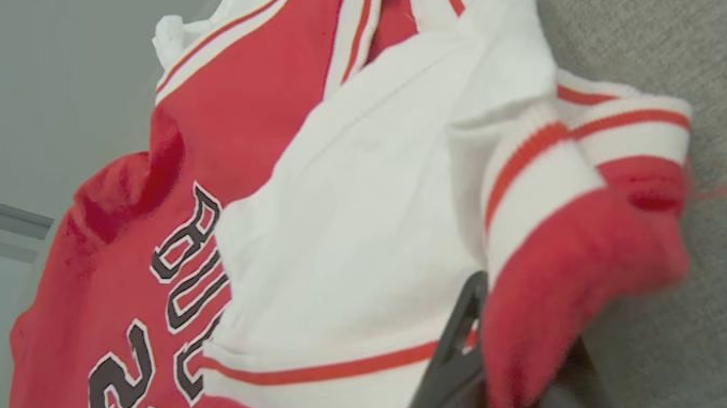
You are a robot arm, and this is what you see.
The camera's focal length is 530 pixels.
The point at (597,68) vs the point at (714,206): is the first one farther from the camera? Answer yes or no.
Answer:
yes
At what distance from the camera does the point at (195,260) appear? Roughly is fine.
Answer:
~25 centimeters
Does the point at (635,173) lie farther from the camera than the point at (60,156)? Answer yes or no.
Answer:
no
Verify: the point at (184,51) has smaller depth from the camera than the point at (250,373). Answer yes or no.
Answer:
no
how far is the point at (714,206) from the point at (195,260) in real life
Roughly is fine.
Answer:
~21 centimeters
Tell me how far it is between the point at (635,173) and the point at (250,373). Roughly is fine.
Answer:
~12 centimeters
